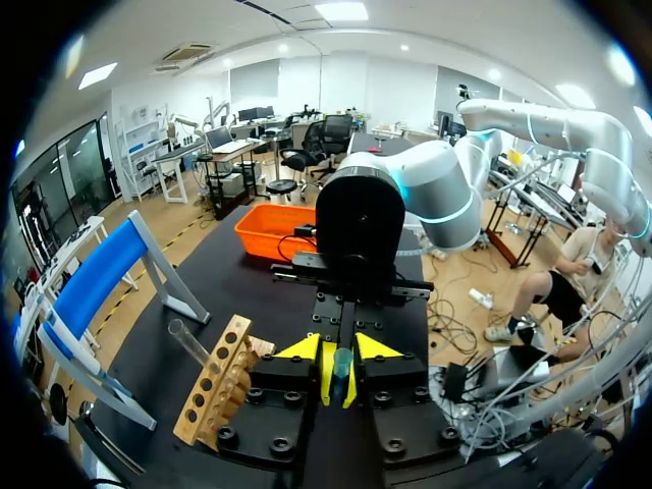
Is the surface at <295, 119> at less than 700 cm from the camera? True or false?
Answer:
True.
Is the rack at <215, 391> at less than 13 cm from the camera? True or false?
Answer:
False.
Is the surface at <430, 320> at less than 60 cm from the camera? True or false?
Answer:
False.
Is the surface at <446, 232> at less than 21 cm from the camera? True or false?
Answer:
False.
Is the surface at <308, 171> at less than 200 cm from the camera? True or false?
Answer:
False.
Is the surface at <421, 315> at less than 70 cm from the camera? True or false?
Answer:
True.
